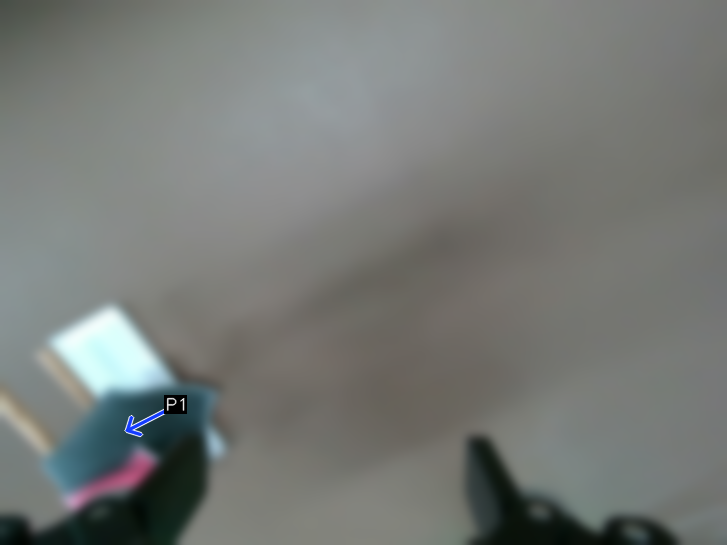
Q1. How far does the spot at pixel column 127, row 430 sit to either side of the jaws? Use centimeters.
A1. left: 25.5 cm

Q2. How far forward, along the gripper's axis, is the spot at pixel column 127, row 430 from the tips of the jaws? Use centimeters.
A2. approximately 30.7 cm

